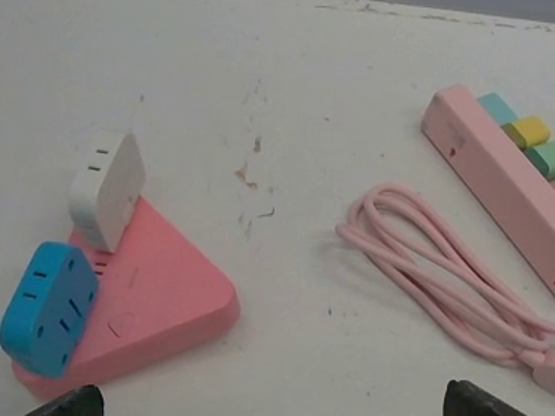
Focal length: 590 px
Which sideways nudge to the blue plug located at (48,311) is the risky one with the pink triangular socket nearby, left or right from the camera's view? -> right
If a detector's box for the pink triangular socket landed squarely on the blue plug located at (48,311), is the box displaced to the right or left of where it belongs? -> left
Suppose the image is rotated 180 degrees. Which of the white plug located at (108,183) or the pink triangular socket would end up nearer the bottom edge? -> the white plug
If this photo were mirrored left to right, would the white plug located at (108,183) end up on the right half? -> yes
Reading the image line by line, starting at the top like a page of text, which of the white plug located at (108,183) or the pink triangular socket comes earlier? -> the white plug
